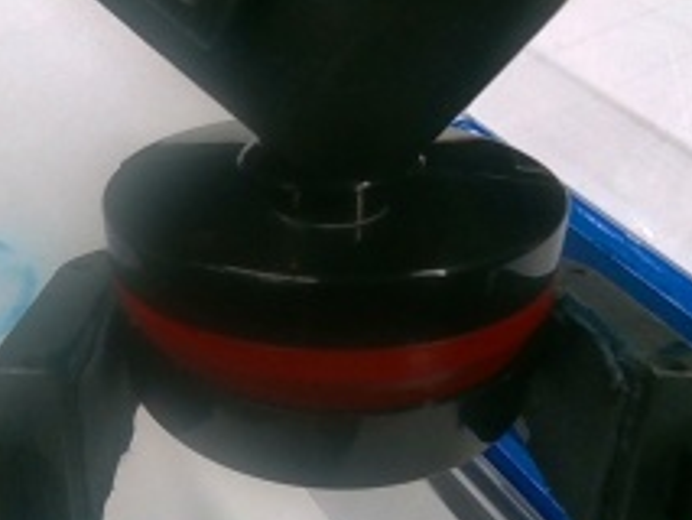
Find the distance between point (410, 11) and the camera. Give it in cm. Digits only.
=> 5.1
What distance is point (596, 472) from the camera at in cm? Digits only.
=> 7.9
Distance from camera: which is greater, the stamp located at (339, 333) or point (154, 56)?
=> point (154, 56)
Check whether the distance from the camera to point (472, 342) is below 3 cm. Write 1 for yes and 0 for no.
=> 0
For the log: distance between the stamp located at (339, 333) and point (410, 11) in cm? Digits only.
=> 2.8
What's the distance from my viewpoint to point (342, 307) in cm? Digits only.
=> 6.4
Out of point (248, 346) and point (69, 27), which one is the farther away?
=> point (69, 27)
